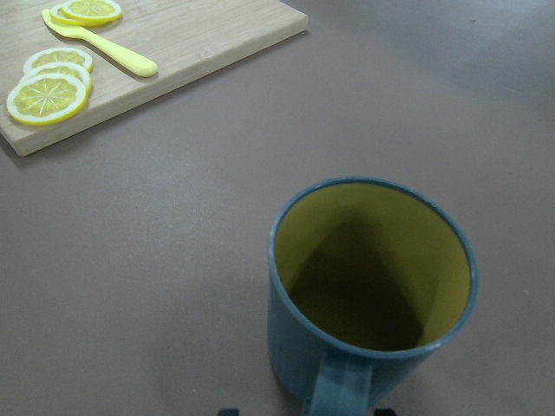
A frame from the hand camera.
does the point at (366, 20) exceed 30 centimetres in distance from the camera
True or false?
True
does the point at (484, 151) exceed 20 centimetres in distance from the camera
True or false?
True
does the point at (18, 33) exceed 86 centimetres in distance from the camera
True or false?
False
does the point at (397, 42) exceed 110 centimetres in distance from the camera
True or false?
False
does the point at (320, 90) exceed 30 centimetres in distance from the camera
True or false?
True
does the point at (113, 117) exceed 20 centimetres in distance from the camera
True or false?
True
